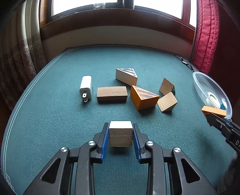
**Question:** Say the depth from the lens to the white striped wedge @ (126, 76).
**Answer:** 20.9 centimetres.

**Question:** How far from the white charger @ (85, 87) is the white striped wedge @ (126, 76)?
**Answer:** 9.7 centimetres.

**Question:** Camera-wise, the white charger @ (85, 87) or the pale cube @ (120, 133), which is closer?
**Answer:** The pale cube.

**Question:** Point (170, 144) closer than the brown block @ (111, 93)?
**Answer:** Yes.

